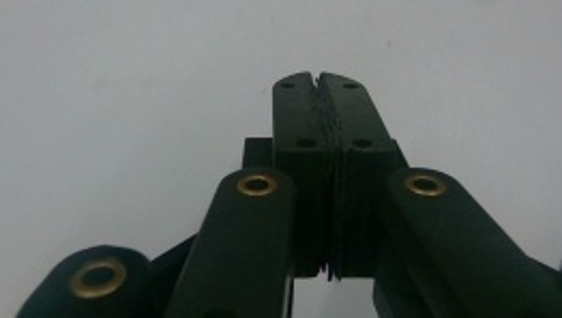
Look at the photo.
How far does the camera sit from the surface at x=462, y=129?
~154 mm.
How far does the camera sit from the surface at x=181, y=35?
~182 mm.
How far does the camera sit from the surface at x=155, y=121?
~161 mm.
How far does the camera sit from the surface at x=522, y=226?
~136 mm.
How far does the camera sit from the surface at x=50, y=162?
~154 mm.
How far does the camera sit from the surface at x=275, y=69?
~171 mm.
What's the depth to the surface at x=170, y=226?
~141 mm.
